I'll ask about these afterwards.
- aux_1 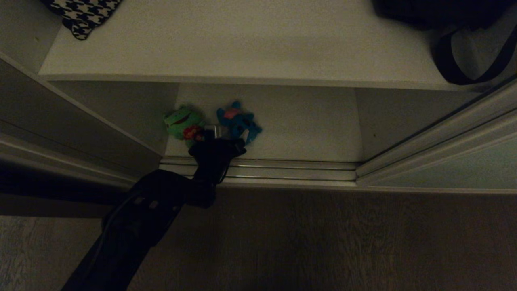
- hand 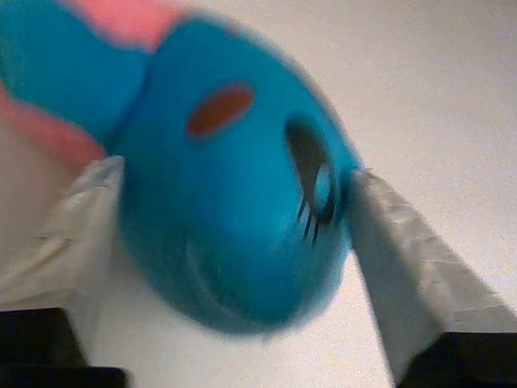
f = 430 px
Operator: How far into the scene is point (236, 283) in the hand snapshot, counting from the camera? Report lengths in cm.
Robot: 12.0
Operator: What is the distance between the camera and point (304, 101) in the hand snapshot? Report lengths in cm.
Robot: 14.0
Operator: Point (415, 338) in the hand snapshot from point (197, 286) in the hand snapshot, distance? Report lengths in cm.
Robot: 5.9
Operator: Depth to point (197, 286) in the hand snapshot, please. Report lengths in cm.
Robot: 12.6
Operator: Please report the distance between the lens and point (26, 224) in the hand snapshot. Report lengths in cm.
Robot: 17.6
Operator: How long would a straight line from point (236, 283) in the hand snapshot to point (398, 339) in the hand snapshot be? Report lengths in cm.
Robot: 4.2
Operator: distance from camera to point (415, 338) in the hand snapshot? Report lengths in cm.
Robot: 9.6
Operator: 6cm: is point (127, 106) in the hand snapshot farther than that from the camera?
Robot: yes
